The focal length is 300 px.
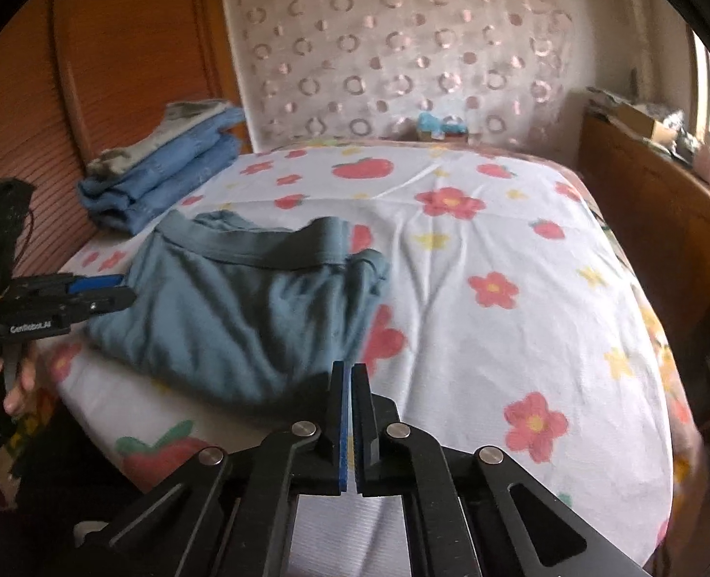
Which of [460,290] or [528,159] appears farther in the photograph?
[528,159]

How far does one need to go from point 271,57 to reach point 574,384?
2.366m

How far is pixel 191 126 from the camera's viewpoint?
1.152ft

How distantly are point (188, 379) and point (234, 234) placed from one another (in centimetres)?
12.3

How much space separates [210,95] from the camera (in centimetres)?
100.2

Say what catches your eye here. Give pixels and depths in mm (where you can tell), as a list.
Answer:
- pants [238, 320]: 160 mm
- wooden headboard [136, 67]

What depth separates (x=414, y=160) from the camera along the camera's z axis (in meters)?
0.367

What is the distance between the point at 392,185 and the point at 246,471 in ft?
0.987

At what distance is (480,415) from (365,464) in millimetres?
78

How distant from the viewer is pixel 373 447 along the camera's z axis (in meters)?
0.074

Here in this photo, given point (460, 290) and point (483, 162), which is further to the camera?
point (483, 162)

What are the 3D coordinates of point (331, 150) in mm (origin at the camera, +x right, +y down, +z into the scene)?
(-35, -215, 432)

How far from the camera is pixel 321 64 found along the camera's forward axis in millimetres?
1608

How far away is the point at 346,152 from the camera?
0.416 metres

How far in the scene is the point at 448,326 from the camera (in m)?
0.164

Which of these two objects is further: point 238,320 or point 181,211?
point 181,211

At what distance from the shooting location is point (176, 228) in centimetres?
22.9

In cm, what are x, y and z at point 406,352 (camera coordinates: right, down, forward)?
(2.7, 3.4, 15.4)
